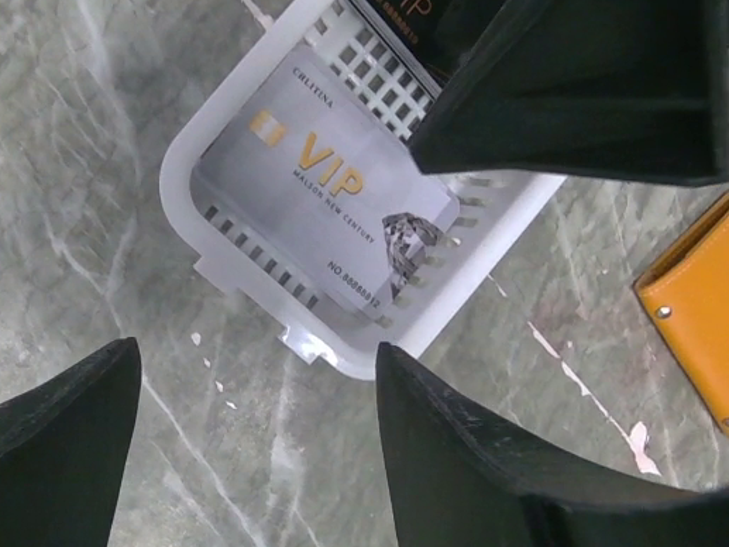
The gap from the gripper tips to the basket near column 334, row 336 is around 5.6 cm.
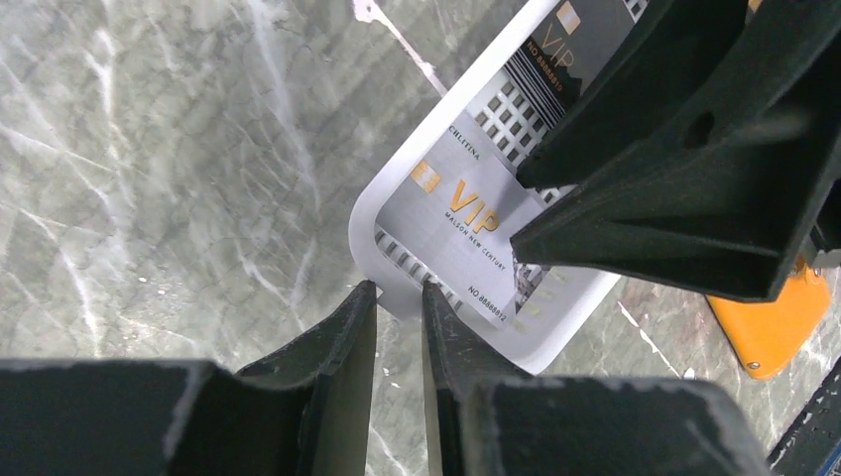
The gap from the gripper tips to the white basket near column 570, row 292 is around 8.0 cm.
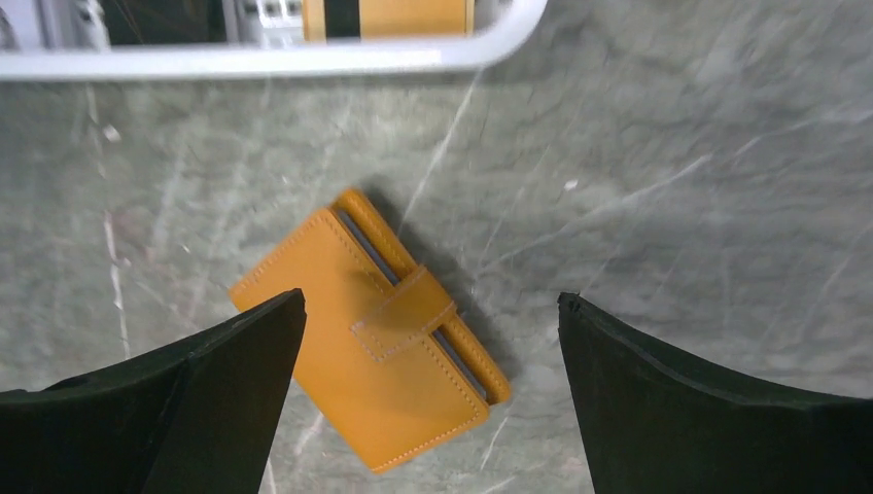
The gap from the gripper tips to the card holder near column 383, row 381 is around 5.1 cm.
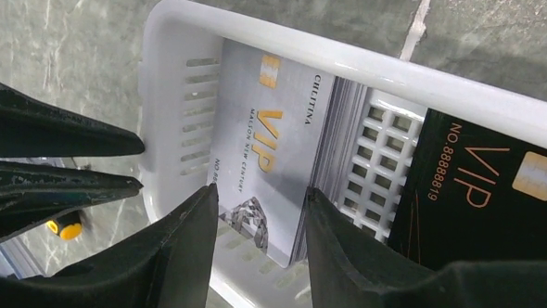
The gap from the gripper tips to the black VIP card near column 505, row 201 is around 8.0 cm.
